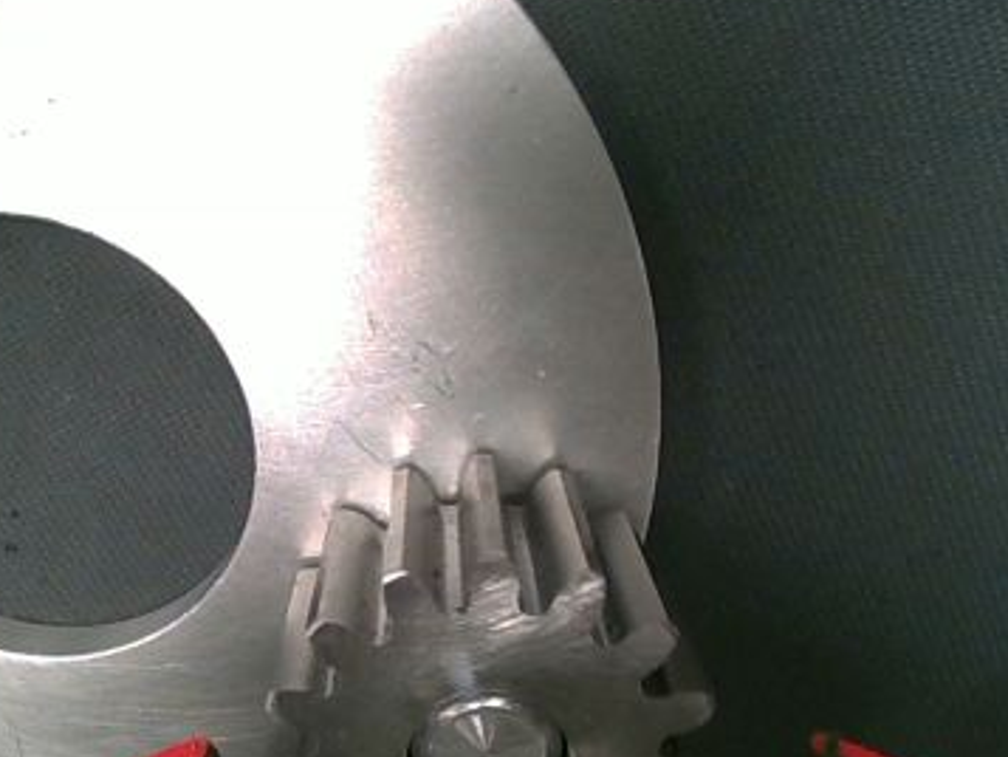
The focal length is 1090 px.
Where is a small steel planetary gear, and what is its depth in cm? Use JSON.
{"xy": [475, 710], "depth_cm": 9.2}
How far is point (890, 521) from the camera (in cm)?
12.5
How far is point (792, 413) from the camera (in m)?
0.120
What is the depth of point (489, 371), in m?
0.112
